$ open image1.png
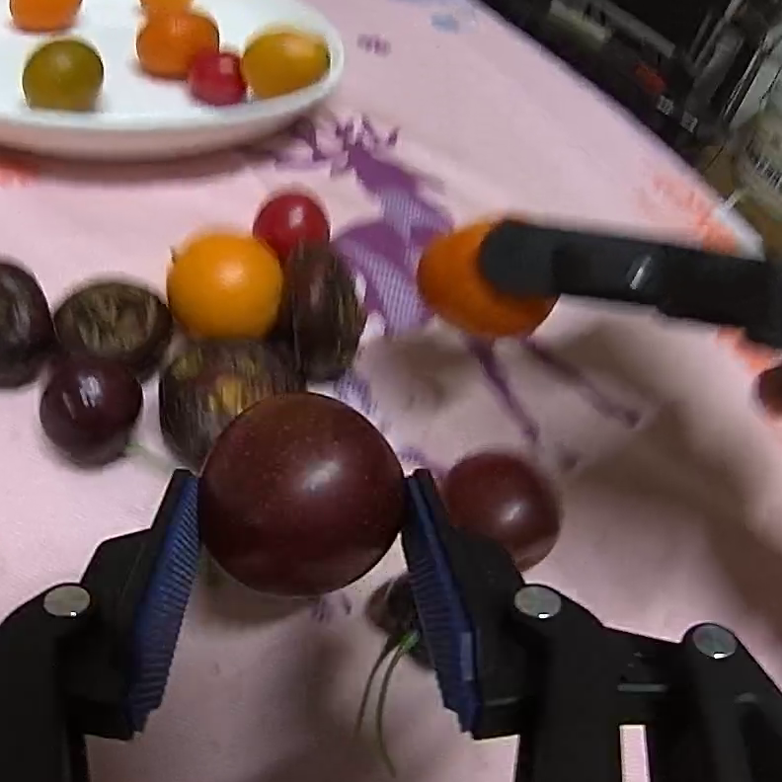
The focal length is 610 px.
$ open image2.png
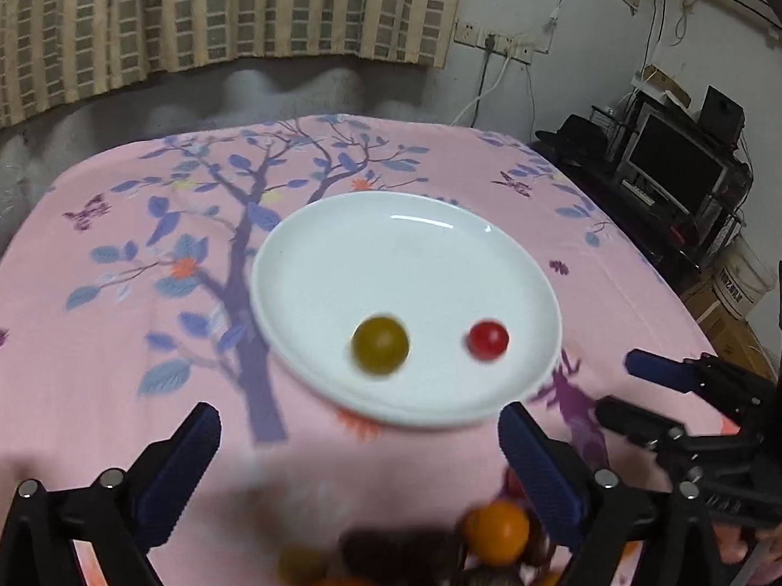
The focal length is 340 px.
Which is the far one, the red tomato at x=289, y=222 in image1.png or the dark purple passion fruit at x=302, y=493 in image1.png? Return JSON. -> {"answer": "red tomato"}
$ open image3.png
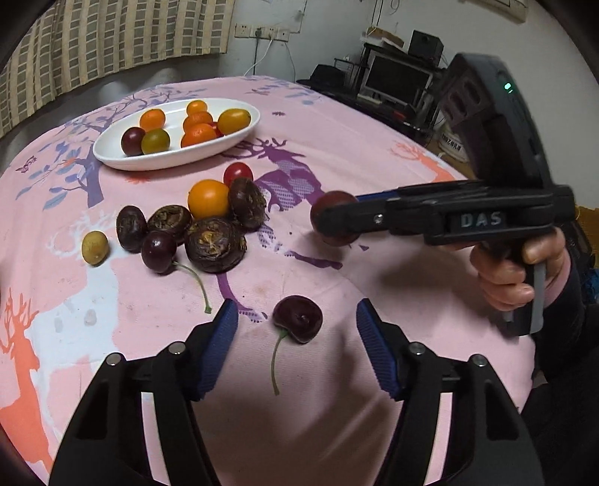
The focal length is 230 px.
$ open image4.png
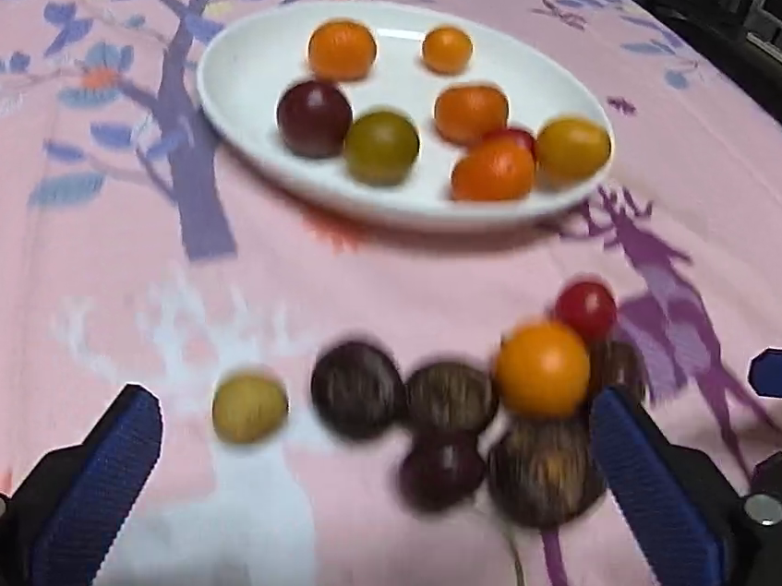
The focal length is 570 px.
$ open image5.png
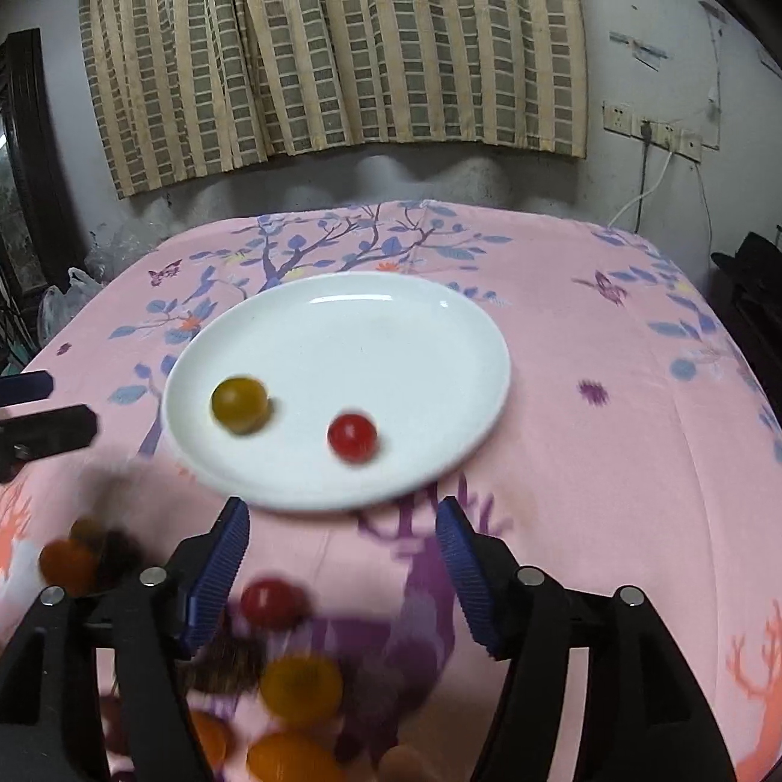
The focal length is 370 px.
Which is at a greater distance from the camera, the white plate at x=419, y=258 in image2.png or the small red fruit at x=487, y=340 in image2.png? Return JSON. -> {"answer": "white plate"}
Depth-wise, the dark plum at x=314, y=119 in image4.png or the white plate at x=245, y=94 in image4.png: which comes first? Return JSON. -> {"answer": "dark plum"}
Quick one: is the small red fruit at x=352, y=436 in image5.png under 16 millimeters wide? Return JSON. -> {"answer": false}
